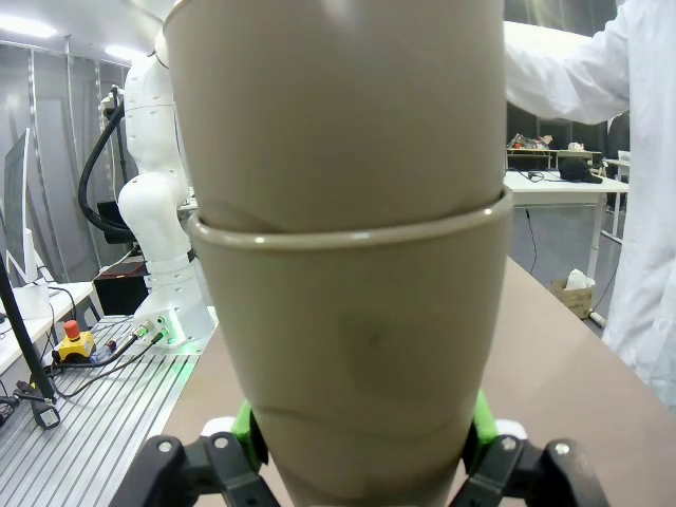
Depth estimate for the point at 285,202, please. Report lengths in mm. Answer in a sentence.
The distance between the lens and the point at 285,202 is 60 millimetres.

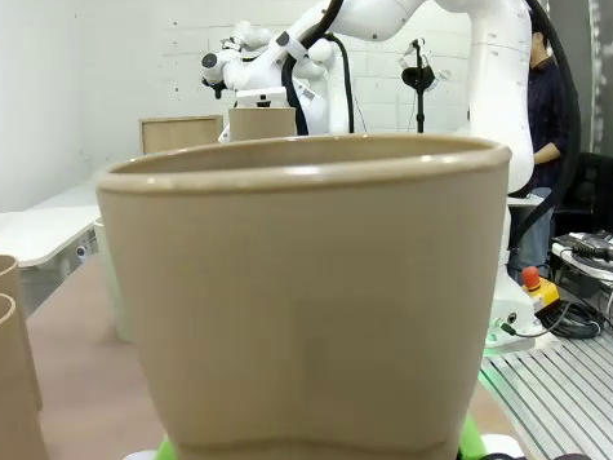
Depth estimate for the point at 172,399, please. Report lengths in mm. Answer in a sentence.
The distance between the lens and the point at 172,399 is 74 millimetres.

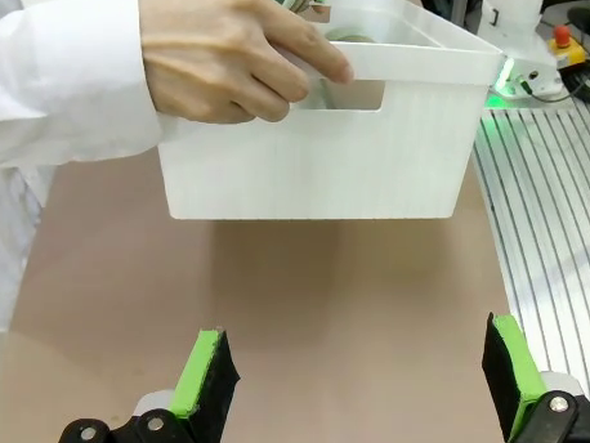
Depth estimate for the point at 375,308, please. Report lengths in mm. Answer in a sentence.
The distance between the lens and the point at 375,308 is 503 millimetres.

